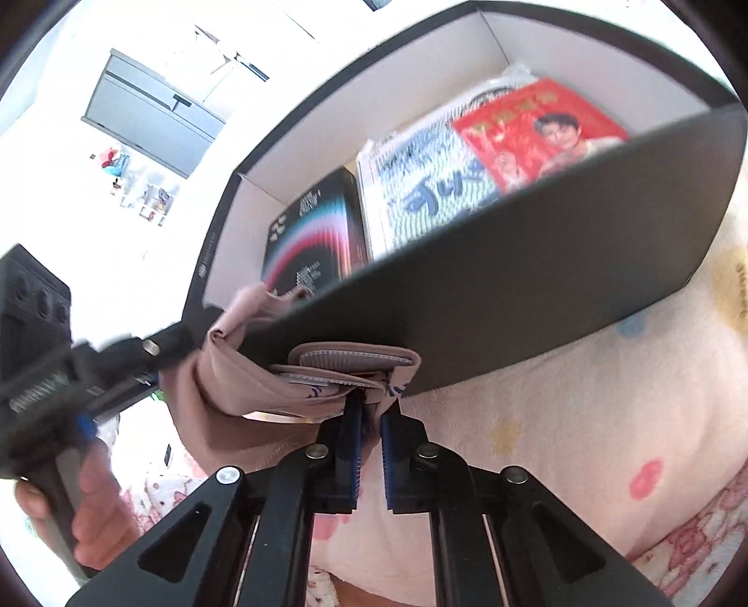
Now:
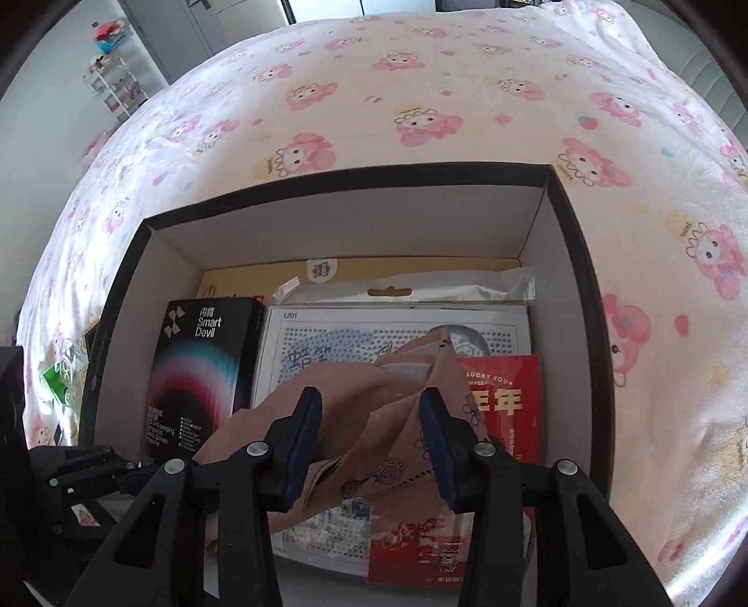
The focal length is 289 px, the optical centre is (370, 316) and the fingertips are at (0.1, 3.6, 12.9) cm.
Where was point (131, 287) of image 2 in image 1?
[233, 210]
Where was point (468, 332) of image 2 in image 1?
[496, 90]
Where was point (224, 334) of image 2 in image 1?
[325, 195]
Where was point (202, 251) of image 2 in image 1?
[285, 185]
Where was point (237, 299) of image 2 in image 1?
[328, 175]
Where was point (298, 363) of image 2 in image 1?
[392, 166]
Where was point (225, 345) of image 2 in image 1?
[329, 198]
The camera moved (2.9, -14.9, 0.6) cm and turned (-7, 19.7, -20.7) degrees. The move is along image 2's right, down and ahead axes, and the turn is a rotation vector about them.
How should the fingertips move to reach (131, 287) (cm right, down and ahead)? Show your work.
Match in image 1: (233, 210)
Lens distortion: too large to triangulate
Depth by eye ≈ 16.1 cm
Right of the camera ≈ -18.1 cm
Down from the camera ≈ -2.2 cm
Offset = (right, down, depth) - fingertips = (-18.1, -2.2, 16.1) - (0.1, 3.6, 12.9) = (-18.2, -5.8, 3.2) cm
Would closing now pinch that exact spot? no
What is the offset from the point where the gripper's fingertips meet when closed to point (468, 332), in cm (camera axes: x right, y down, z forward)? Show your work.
Match in image 1: (496, 90)
Lens distortion: too large to triangulate
Depth by eye ≈ 16.2 cm
Right of the camera ≈ 5.7 cm
Down from the camera ≈ 0.9 cm
Offset = (right, down, depth) - fingertips = (5.7, 0.9, 16.2) - (0.1, 3.6, 12.9) = (5.6, -2.7, 3.3) cm
Would closing now pinch that exact spot? no
